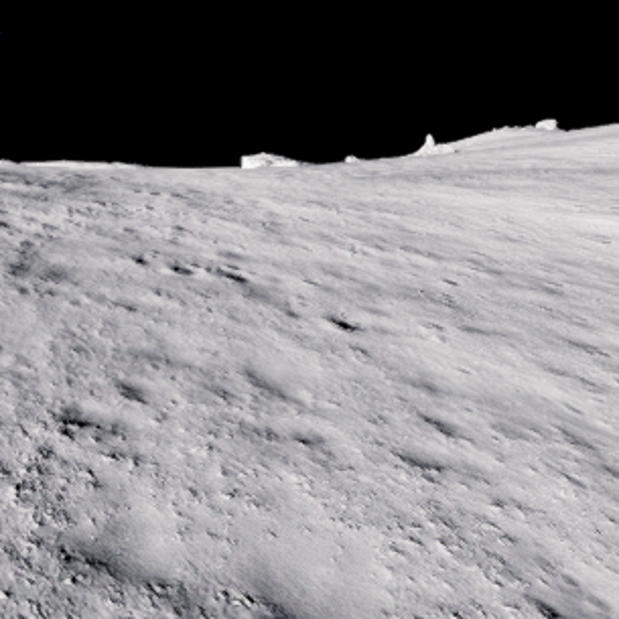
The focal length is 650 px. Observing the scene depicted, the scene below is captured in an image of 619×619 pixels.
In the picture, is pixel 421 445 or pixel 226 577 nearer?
pixel 226 577

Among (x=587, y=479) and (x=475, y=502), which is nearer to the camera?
(x=475, y=502)

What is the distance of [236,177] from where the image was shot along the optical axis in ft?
108

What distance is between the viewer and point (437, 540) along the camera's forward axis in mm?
6953

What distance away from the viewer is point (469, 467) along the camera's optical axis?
327 inches

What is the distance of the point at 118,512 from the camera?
6303 mm

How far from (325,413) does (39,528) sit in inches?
160

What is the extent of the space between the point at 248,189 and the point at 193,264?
1337 cm

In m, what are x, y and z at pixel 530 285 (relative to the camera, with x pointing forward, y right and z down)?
(15.96, 4.96, -0.69)

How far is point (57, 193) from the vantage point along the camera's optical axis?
22.7 m

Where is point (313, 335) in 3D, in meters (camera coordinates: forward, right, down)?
(11.45, 0.00, 0.39)

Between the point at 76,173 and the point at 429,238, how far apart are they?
20.8 metres

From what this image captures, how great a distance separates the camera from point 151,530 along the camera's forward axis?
6.18 metres

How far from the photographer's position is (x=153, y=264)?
14.3m

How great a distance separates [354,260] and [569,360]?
19.5 ft

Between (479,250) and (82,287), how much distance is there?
36.5 feet

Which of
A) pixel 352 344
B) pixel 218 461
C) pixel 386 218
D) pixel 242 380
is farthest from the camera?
pixel 386 218

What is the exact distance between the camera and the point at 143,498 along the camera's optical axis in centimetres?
657

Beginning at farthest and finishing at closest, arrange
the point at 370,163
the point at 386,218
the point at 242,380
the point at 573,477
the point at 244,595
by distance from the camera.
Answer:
1. the point at 370,163
2. the point at 386,218
3. the point at 242,380
4. the point at 573,477
5. the point at 244,595

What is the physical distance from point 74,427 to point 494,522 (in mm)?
4612

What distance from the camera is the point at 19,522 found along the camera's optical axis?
5880 millimetres

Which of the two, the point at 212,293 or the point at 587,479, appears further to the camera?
the point at 212,293

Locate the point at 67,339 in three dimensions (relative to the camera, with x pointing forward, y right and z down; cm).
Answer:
(968, -371, 45)
